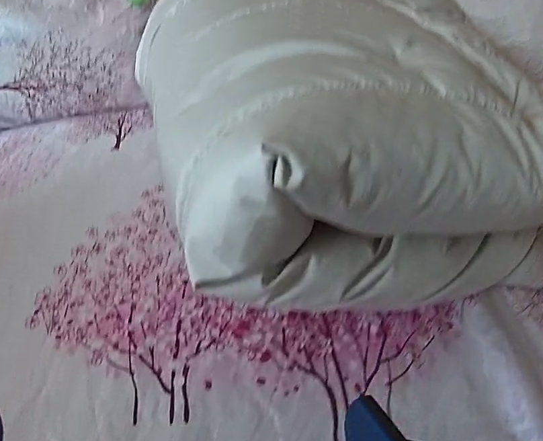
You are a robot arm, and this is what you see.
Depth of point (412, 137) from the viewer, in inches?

around 6in

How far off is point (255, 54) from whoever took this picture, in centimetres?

around 17cm

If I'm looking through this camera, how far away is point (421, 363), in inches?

around 8in

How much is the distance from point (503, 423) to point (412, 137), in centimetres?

around 15cm

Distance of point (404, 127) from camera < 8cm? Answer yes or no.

no

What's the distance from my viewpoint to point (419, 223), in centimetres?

around 16cm

